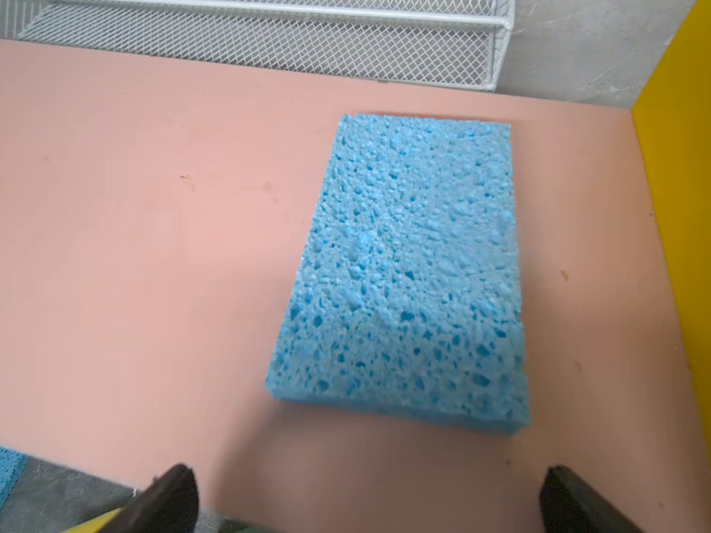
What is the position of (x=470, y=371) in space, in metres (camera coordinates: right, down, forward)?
(0.033, 0.028, 0.100)

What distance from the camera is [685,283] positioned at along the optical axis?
118 mm

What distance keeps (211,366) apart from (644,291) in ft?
0.506

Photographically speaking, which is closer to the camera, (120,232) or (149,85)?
(120,232)

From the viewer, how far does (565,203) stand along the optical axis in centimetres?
14.8

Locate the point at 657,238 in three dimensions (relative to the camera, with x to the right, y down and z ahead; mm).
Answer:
(119, -10, 135)

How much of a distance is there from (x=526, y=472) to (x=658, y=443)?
40 millimetres

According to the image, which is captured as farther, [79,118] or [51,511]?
[51,511]

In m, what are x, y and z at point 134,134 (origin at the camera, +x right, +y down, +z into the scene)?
(-0.112, -0.063, 0.191)

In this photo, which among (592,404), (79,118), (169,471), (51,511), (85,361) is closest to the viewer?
(169,471)

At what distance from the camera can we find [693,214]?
0.120 metres

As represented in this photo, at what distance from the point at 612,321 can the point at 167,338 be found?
155mm

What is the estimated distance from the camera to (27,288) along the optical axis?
14.6 cm

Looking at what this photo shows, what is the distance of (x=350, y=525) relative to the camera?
9.6 cm

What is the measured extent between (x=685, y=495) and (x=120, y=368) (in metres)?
0.175

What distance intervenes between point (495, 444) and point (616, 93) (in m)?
0.391

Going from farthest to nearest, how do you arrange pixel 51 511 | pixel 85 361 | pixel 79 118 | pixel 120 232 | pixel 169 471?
pixel 51 511, pixel 79 118, pixel 120 232, pixel 85 361, pixel 169 471

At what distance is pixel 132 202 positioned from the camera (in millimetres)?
166

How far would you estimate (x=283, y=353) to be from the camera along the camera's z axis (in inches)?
4.28

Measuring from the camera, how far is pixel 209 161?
0.579ft

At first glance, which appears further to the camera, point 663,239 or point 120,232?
point 120,232

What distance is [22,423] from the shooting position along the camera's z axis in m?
0.119

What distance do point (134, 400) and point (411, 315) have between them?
0.305 ft
